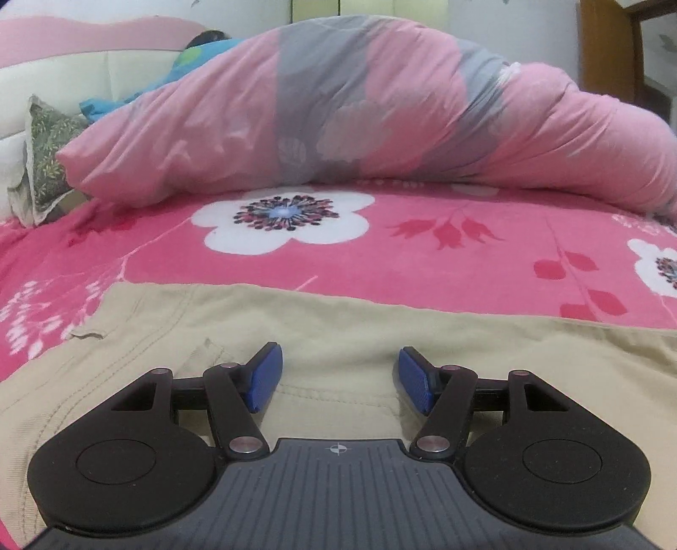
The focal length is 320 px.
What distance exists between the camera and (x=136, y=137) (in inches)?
13.36

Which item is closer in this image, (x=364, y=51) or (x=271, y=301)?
(x=271, y=301)

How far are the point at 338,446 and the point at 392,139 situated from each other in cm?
45.7

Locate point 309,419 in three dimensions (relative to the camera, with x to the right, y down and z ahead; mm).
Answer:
(-13, 60, 127)

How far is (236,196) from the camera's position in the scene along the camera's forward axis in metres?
0.470

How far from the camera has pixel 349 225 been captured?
0.376m

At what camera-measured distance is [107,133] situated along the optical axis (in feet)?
1.067

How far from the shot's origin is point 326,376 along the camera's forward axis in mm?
146

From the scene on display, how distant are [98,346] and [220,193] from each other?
15.25 inches

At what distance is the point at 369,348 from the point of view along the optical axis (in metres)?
0.153

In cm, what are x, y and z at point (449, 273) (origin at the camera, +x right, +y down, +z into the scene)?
(10.2, -0.6, 28.2)

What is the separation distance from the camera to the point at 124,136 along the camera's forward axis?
0.336 metres

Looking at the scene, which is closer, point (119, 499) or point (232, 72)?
point (119, 499)

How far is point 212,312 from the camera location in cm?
17.2

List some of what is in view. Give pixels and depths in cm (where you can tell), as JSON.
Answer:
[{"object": "pink floral bedsheet", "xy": [423, 262], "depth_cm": 30.1}, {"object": "green patterned pillow", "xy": [46, 156]}]

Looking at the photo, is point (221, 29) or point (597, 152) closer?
point (597, 152)

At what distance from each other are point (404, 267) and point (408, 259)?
17 mm

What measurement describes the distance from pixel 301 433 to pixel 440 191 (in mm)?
485
